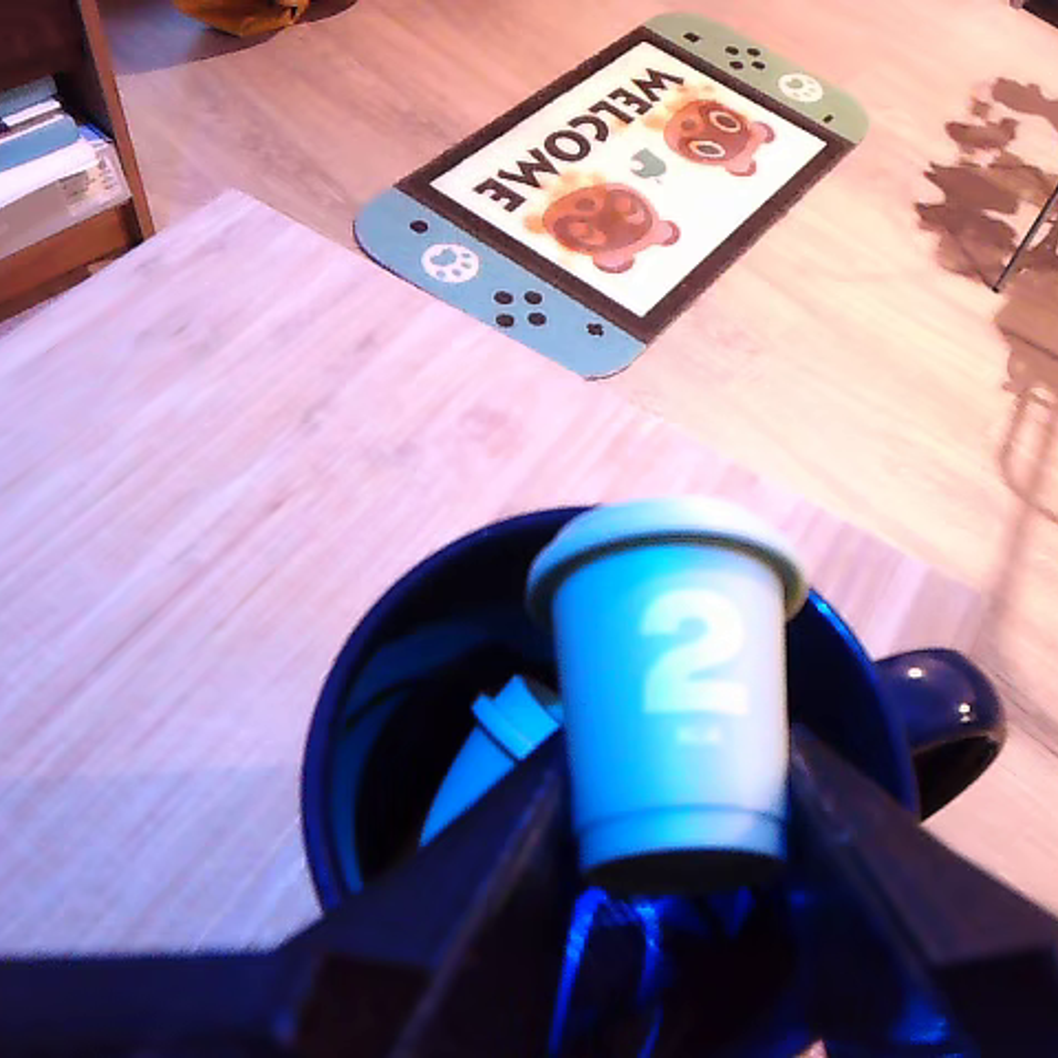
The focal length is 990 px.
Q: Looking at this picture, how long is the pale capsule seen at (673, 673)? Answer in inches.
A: about 1.7in
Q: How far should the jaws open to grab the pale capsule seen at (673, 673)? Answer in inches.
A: about 1.0in
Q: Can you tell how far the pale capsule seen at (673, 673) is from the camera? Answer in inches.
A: about 4.3in
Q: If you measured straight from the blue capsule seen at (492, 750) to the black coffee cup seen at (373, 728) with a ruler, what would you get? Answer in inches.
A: about 1.1in
